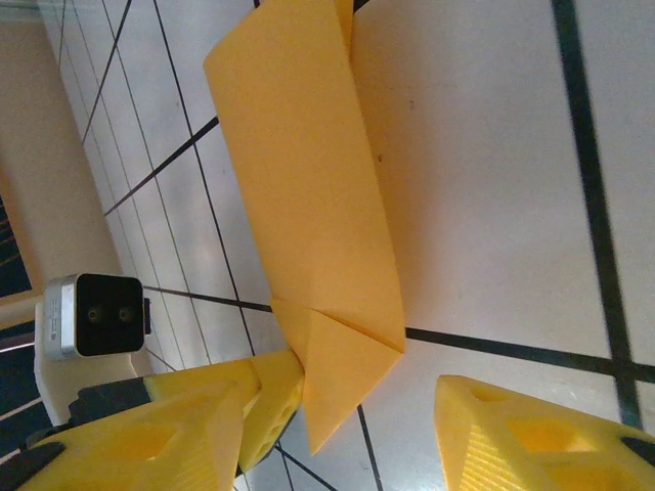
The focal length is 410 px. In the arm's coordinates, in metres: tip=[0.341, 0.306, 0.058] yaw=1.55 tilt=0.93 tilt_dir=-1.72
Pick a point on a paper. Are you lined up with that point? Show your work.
Paper: at (278, 72)
Spot straight below the gripper: (454, 334)
Error right in the image ≈ -0.072 m
Error up in the image ≈ 0.074 m
Image right, in the arm's axes = (cos(yaw), sin(yaw)) = (cos(1.55), sin(1.55)) = (0.021, 1.000)
Image up, in the arm's axes = (-sin(yaw), cos(yaw)) = (-1.000, 0.021)
Move = error right × image right + error up × image up = -0.072 × (0.021, 1.000) + 0.074 × (-1.000, 0.021) = (-0.076, -0.070) m
Target = tip + move = (0.341, 0.306) + (-0.076, -0.070) = (0.265, 0.236) m
Distance to move = √((-0.076)² + (-0.070)²) = 0.103 m
Lined up (within 0.02 m)? 0.103 ≥ 0.02, so no
